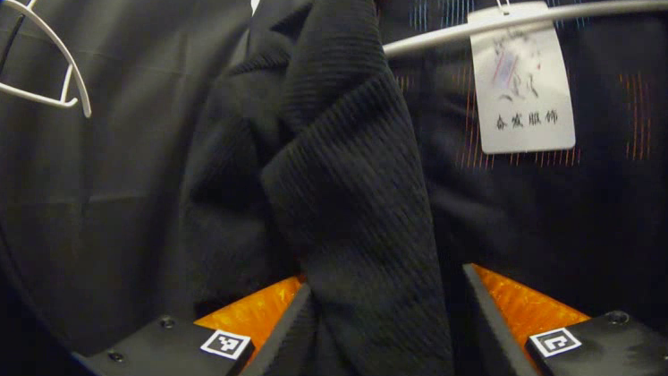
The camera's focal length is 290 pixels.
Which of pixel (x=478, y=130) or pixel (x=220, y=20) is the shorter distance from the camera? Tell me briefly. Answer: Should be pixel (x=478, y=130).
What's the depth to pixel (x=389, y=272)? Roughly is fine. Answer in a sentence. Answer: That's 113 millimeters.
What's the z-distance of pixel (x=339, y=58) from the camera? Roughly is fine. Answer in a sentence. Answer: It's roughly 112 millimeters from the lens.
